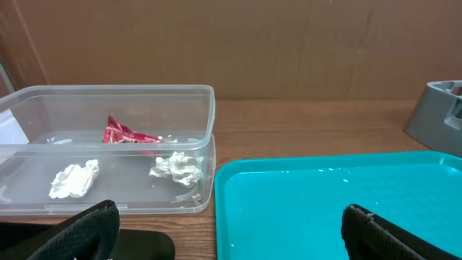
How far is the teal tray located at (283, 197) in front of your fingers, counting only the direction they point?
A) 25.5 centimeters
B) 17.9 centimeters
B

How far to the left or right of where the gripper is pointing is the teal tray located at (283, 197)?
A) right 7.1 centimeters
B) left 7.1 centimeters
A

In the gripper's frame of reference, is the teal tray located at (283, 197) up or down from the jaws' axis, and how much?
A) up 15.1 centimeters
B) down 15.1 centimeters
B

